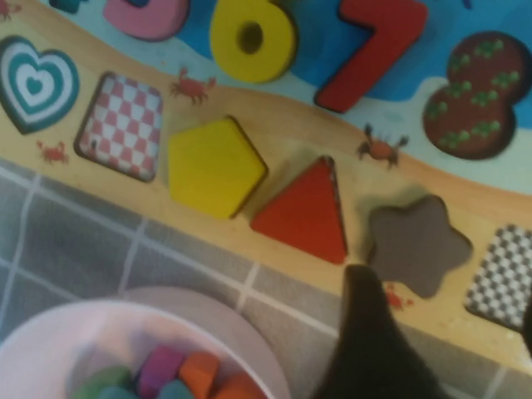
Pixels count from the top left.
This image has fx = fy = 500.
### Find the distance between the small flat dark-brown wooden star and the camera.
Roughly 6.9 inches.

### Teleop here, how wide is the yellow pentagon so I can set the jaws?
Roughly 1.4 inches.

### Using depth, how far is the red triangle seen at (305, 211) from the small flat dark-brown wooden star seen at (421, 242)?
Roughly 1.6 inches.

